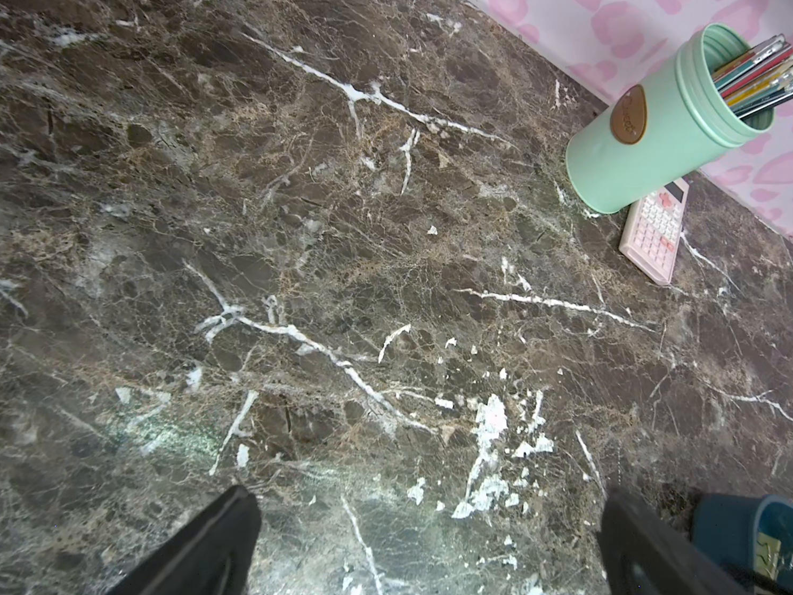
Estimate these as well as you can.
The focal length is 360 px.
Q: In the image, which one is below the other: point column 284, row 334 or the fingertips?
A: In the image, the fingertips are below point column 284, row 334.
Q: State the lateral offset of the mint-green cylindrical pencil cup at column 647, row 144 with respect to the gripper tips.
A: 21.9 cm to the right, approximately.
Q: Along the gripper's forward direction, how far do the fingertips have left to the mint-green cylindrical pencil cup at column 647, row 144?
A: Roughly 31.8 cm ahead of the tips.
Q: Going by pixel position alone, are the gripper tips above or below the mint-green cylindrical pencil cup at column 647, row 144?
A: The gripper tips appear below the mint-green cylindrical pencil cup at column 647, row 144 in the photo.
